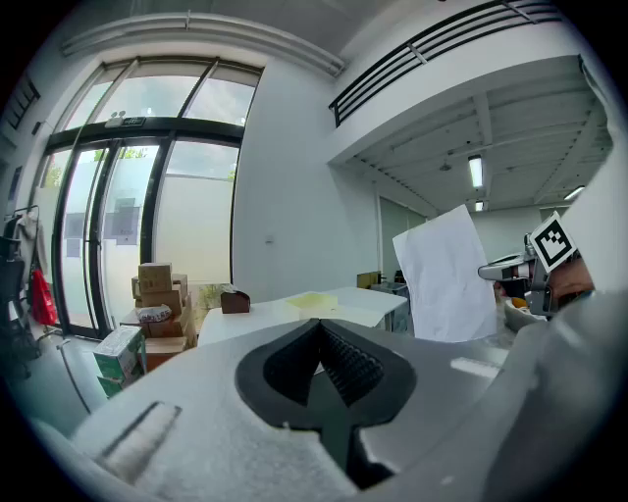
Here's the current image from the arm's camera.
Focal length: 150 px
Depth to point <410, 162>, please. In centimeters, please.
The estimated depth of point <410, 162> from the camera is 215.4 centimeters.

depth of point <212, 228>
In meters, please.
Along the camera's viewing axis, point <212, 228> is 1.485 meters out.

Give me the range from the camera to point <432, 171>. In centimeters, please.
From where the picture was taken, point <432, 171> is about 227.7 centimeters away.

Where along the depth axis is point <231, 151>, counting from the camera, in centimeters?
In camera coordinates, point <231, 151> has a depth of 158.7 centimeters.

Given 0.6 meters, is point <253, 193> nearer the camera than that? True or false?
false

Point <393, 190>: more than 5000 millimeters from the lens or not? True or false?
false

